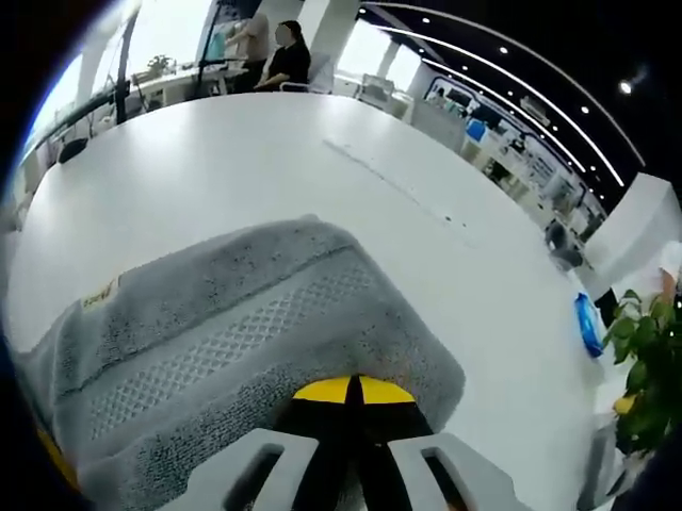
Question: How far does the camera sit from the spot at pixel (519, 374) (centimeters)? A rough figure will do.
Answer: Looks like 17cm.

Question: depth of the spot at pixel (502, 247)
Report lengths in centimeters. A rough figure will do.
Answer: Approximately 32cm.

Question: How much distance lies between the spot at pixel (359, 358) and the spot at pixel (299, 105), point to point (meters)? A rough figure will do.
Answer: Estimated: 0.63m.

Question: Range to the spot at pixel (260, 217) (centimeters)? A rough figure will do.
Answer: About 18cm from the camera.

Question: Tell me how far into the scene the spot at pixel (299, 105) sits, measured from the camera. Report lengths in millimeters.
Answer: I'd estimate 479mm.

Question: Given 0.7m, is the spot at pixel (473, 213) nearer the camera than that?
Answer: yes

